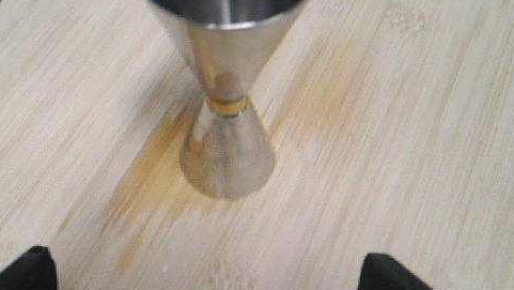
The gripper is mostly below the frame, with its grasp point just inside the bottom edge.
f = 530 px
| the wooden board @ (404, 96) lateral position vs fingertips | right 91 mm |
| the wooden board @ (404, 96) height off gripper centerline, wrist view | up 4 mm |
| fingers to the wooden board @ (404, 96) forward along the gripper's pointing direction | 136 mm |
